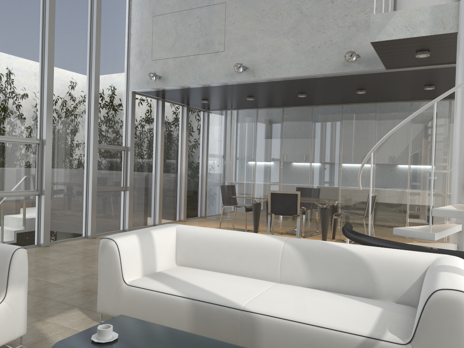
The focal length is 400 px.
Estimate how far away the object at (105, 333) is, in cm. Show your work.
Endpoints: (104, 324), (104, 340)
True size ≈ 8.5 cm
Size in pixels = 340 - 324 = 16 px
Depth = focal length · true size / size in pixels = 400 · 8.5 / 16 = 212.5 cm
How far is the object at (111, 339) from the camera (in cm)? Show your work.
Endpoints: (91, 339), (118, 336)
True size ≈ 13.8 cm
Size in pixels = √((118 - 91)² + (339 - 336)²) = 27 px
Depth = focal length · true size / size in pixels = 400 · 13.8 / 27 = 204.4 cm
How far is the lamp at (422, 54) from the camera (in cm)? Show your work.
Endpoints: (415, 54), (430, 54)
True size ≈ 17.0 cm
Size in pixels = 430 - 415 = 15 px
Depth = focal length · true size / size in pixels = 400 · 17.0 / 15 = 453.3 cm
